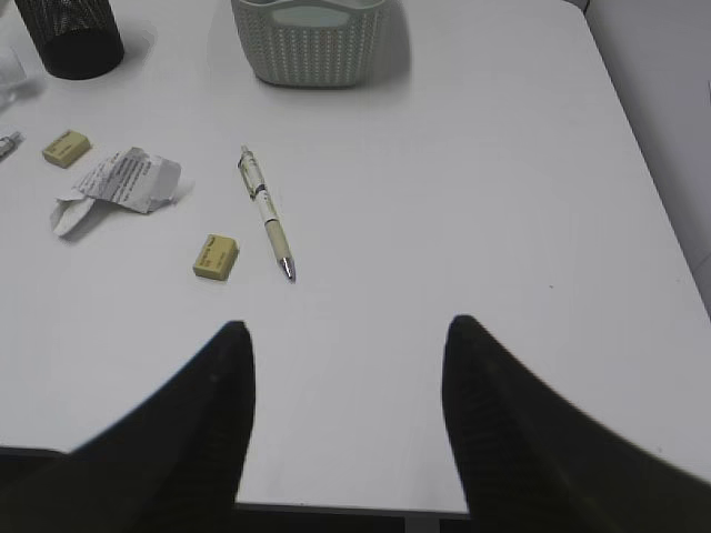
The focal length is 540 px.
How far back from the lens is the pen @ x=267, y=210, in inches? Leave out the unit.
17.0
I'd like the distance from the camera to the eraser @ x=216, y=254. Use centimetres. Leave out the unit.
40.0
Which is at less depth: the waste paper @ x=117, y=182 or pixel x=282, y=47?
waste paper @ x=117, y=182
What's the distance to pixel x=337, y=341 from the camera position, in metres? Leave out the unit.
0.373
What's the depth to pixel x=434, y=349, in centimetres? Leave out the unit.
37.3
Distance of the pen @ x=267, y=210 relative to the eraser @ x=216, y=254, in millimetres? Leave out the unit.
57
